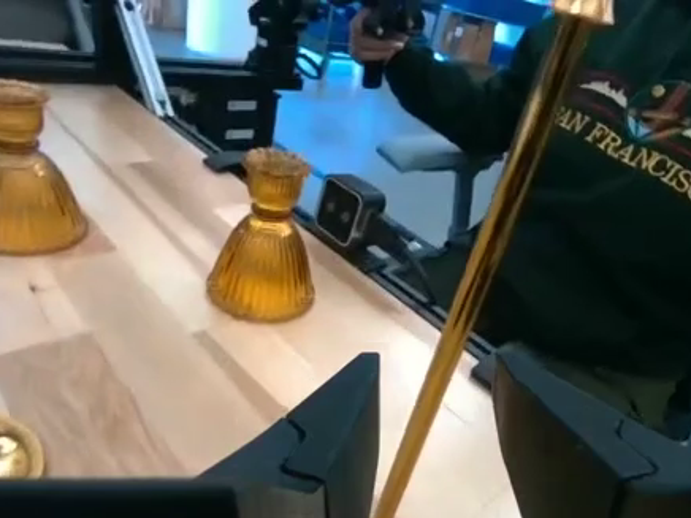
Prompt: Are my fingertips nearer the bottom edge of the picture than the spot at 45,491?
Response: no

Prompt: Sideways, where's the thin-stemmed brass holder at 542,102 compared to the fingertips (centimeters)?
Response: right 1.9 cm

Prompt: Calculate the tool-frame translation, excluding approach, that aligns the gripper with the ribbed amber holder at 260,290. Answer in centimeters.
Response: left 9.9 cm / down 6.1 cm

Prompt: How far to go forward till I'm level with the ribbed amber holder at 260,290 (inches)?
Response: 8.8 in

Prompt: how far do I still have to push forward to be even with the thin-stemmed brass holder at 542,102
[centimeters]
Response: 0.8 cm

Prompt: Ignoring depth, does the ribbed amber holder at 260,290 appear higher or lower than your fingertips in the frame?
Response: higher

